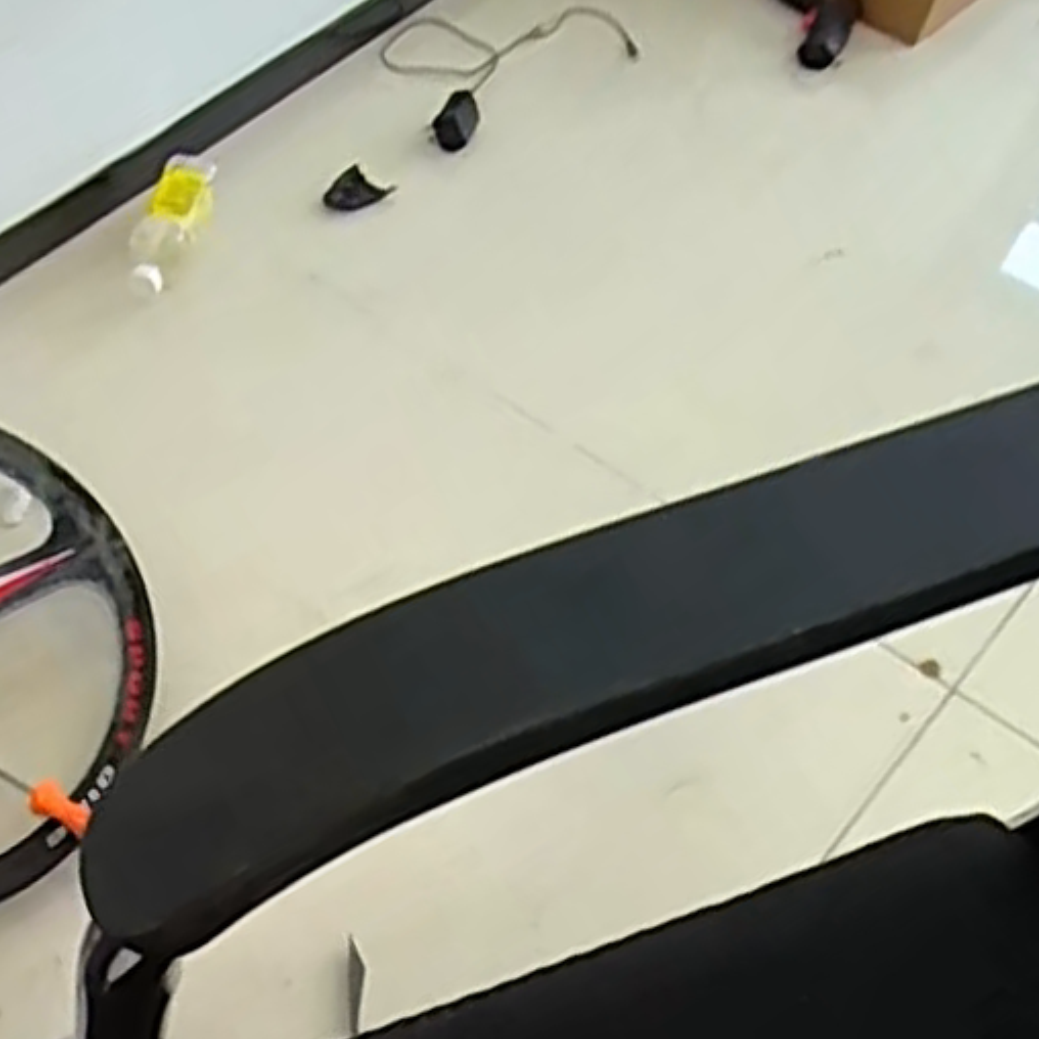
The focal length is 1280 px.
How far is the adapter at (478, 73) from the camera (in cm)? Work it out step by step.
Opposite edges: (430, 137), (630, 33)
Real size ≈ 26.6 cm
Size in the image = sqrt((630 - 430)^2 + (137 - 33)^2) = 225 px
Distance from the camera = focal length * real size / size in the image = 1280 * 26.6 / 225 = 151.3 cm
